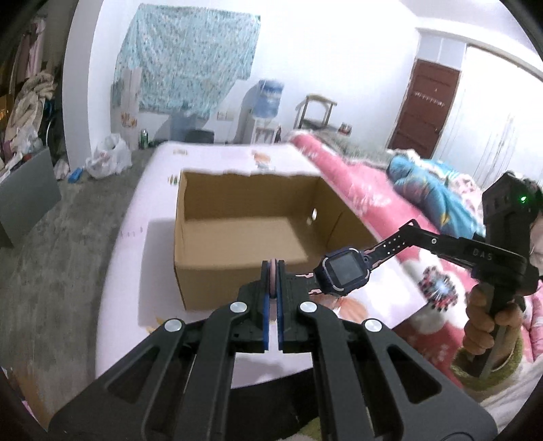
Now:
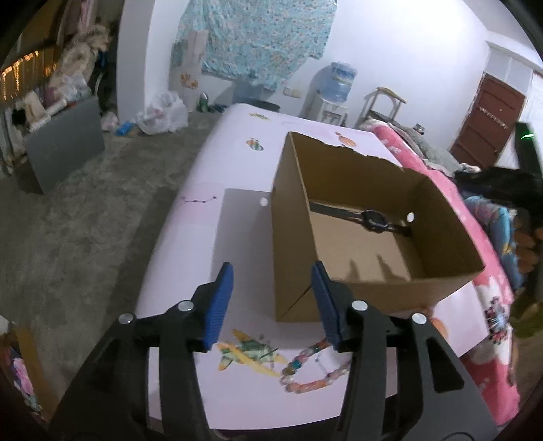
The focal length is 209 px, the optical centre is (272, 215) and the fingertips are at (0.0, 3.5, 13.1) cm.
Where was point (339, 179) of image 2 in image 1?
[230, 197]
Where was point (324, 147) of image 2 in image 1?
[210, 176]
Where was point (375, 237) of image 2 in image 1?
[276, 238]
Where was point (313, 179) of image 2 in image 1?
[202, 204]
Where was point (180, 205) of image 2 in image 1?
[118, 238]
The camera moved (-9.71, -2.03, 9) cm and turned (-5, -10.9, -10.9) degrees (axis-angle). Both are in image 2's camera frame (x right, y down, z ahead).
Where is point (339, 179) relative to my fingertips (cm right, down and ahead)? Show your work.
In image 1: (230, 197)
Lens distortion: small
Corrected for the turn = (230, 197) rotated by (5, 10.9, 10.9) degrees = (276, 175)
Parallax in x = 276 - 339 = -63 px
Pixels from centre = 276 - 272 = 4 px
Depth = (focal length * move right - pixels from centre * move ahead) / parallax = (209 * (-9.71) - 4 * 9) / (-63) = (-2029.39 - 36) / (-63) = -2065.39 / (-63) = 32.8 cm
Right of the camera ≈ 10.9 cm
Down from the camera ≈ -6.1 cm
From the fingertips = (right, down, depth) - fingertips = (10.9, -6.1, 32.8) - (0.0, 3.5, 13.1) = (10.9, -9.6, 19.7) cm
Would the fingertips close on that exact spot? no
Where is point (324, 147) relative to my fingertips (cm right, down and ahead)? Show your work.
In image 1: (210, 176)
Lens distortion: too large to triangulate
Depth ≈ 28.1 cm
Right of the camera ≈ 7.4 cm
Down from the camera ≈ -9.9 cm
From the fingertips = (right, down, depth) - fingertips = (7.4, -9.9, 28.1) - (0.0, 3.5, 13.1) = (7.4, -13.4, 15.0) cm
Would the fingertips close on that exact spot? no
